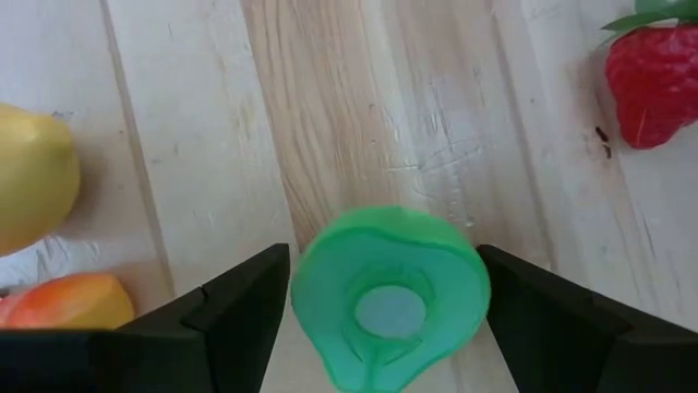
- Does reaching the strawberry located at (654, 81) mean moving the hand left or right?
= right
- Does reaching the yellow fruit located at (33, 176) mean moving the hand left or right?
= left
